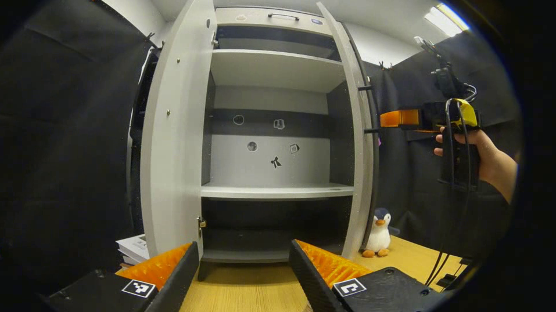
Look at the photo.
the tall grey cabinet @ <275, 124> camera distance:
71.1 cm
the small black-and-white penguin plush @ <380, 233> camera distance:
60.2 cm
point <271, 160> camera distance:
70.7 cm
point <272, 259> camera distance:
41.2 cm
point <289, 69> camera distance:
56.4 cm
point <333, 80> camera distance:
62.2 cm
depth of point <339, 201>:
63.3 cm
